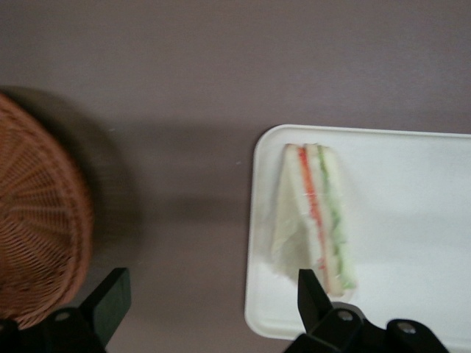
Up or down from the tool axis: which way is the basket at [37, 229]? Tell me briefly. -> You'd move down.
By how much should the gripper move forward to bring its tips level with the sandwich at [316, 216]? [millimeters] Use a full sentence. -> Moving straight along its axis, the tool tip reaches the level of the sandwich at [316, 216] after 97 mm.
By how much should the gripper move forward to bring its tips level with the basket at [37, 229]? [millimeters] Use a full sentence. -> Moving straight along its axis, the tool tip reaches the level of the basket at [37, 229] after 182 mm.
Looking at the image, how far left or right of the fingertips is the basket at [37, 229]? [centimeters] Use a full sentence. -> Measured left/right from the fingertips, the basket at [37, 229] sits 23.2 cm to the left.
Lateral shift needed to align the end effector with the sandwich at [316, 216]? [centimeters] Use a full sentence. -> In the left-right direction, the sandwich at [316, 216] is displaced from the claw by 8.4 cm to the right.
